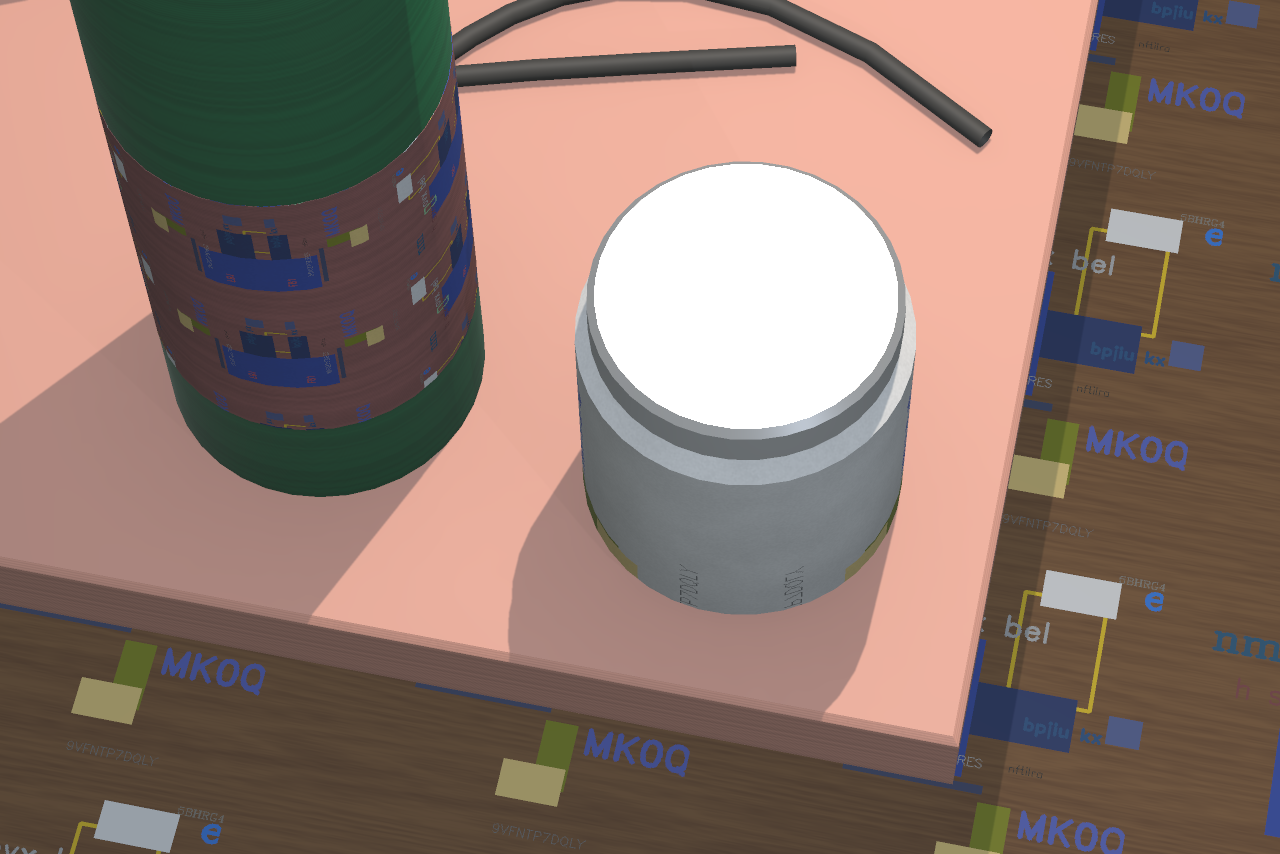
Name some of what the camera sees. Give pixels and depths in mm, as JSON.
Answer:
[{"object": "jar", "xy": [744, 387], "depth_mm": 926}]

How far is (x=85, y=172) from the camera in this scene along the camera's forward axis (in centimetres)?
107.8

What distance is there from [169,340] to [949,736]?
0.758ft

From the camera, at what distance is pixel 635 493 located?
964 millimetres

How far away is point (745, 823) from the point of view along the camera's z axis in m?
1.722

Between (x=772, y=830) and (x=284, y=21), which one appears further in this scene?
(x=772, y=830)

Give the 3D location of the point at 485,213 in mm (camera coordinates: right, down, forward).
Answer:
(-44, -61, 1070)

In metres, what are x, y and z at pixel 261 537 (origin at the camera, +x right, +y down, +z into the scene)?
(-0.103, 0.030, 1.024)

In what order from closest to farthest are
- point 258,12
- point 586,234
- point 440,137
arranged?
point 258,12
point 440,137
point 586,234

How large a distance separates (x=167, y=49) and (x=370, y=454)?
20.1cm

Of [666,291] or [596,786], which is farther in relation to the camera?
[596,786]

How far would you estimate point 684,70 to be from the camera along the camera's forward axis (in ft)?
3.568

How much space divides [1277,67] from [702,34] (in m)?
0.868

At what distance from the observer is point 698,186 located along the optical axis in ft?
3.126

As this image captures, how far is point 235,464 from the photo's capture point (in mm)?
1026

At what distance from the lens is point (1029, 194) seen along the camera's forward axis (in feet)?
3.512

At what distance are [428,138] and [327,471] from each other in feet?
0.461

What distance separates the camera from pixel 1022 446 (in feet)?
5.937
